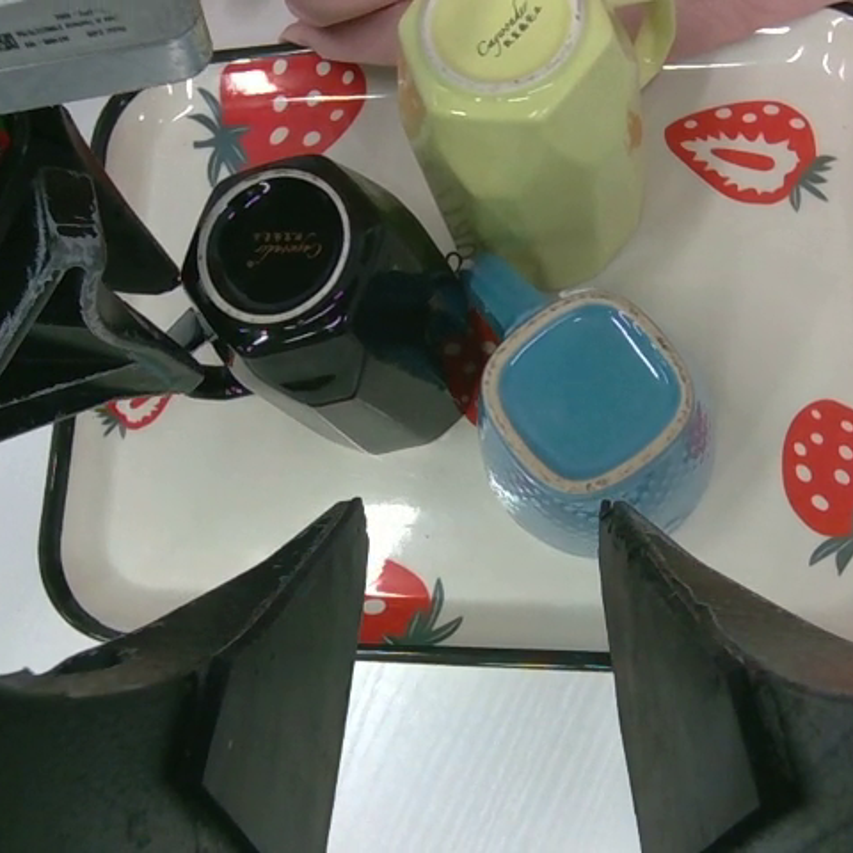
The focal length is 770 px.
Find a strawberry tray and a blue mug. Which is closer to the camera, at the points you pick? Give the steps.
Strawberry tray: at (772, 265), depth: about 30.3 cm
Blue mug: at (594, 400), depth: about 20.1 cm
Comparison: 20.1 < 30.3
Answer: blue mug
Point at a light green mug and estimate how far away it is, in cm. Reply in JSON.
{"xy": [526, 71], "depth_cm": 21.3}
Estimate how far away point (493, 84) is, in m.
0.21
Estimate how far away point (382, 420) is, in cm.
26.8
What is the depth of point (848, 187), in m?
0.30
